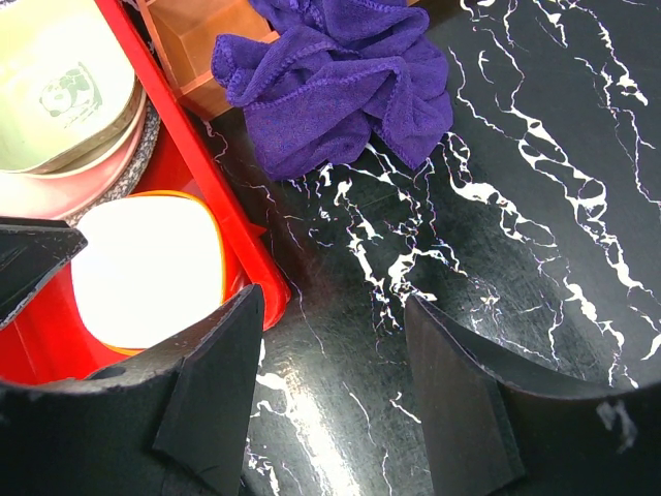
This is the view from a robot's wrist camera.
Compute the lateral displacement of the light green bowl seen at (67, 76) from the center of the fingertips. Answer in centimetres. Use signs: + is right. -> -23.0
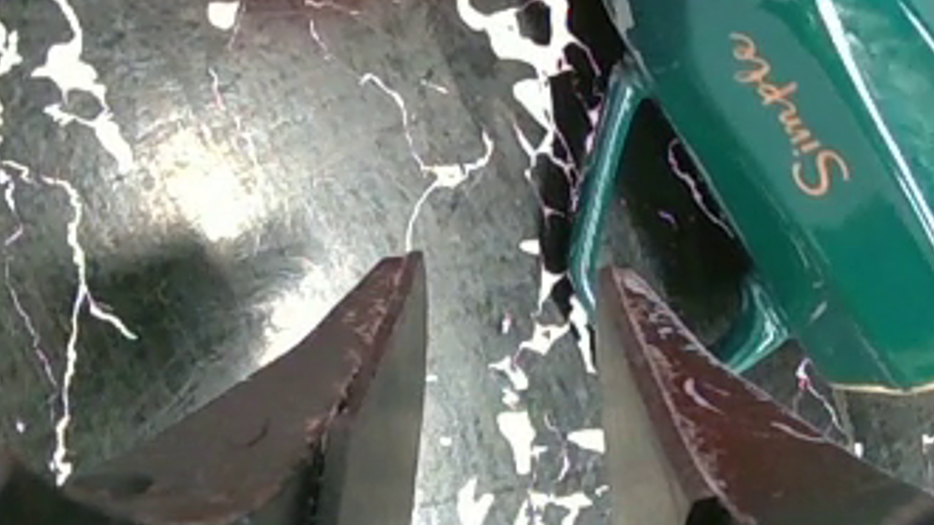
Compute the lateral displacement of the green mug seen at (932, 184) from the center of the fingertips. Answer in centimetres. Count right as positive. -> +7.5
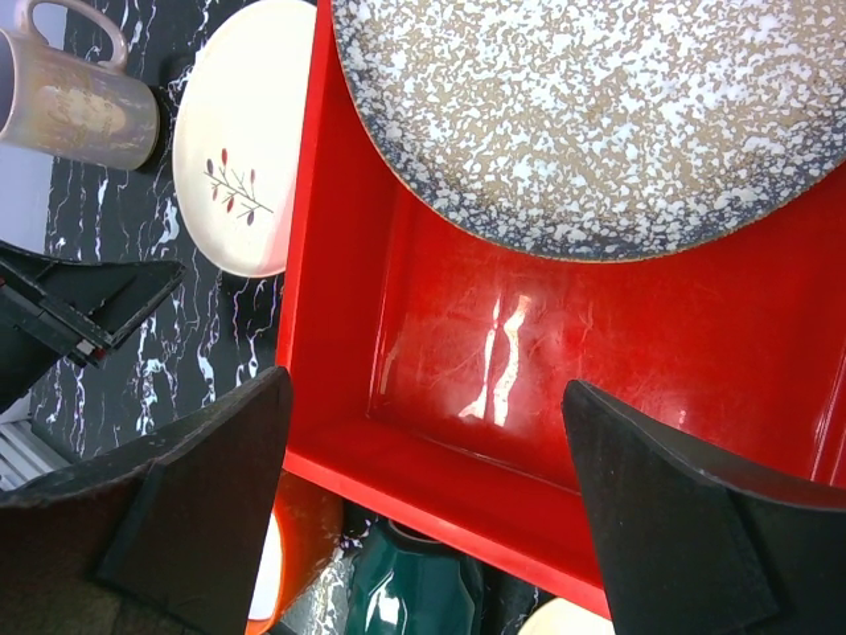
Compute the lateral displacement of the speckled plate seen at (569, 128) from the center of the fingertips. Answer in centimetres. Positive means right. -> +7.2
